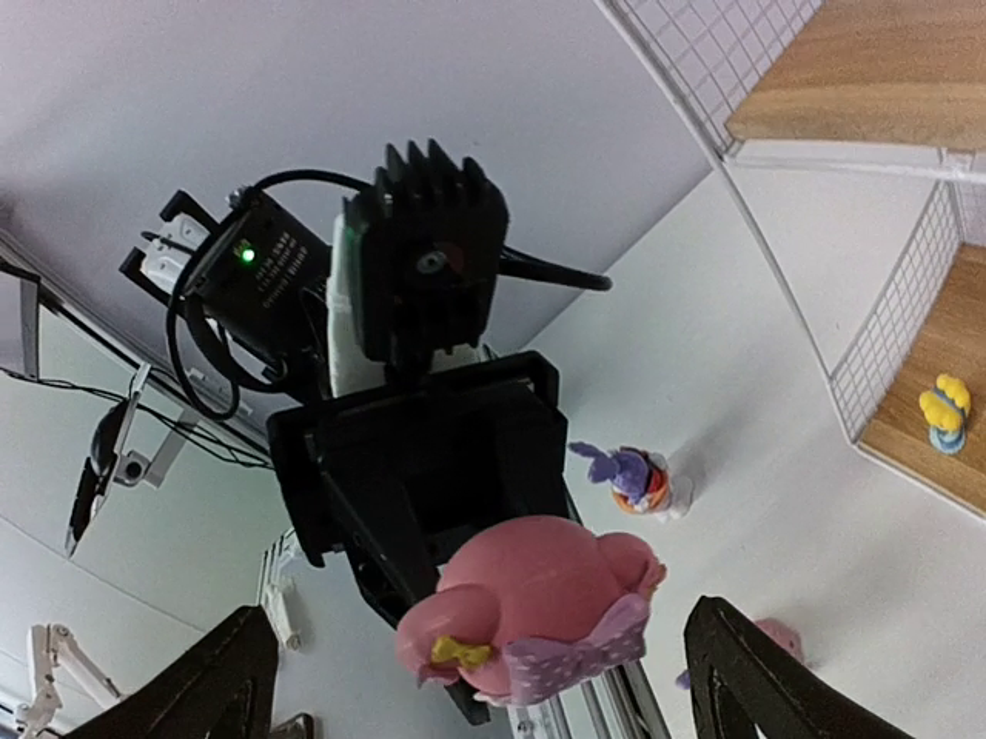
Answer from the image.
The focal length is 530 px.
A person facing the same way as the camera: which side of the bottom tier seen at (902, 434) is the toy seen at (539, 607) on for them, right or left?
(a) left (b) right
Answer:
(a) left
Would pulling the toy seen at (539, 607) toward the bottom tier seen at (902, 434) mean dragging it to the right in the image?
(a) no (b) yes
Answer:
(b) yes
Suppose we store range-from-camera for the bottom tier seen at (902, 434) and the toy seen at (539, 607). Which gets the minimum of the two ranges, the bottom tier seen at (902, 434) or the toy seen at (539, 607)?
(a) the toy (b) the bottom tier
Answer:
(a) the toy
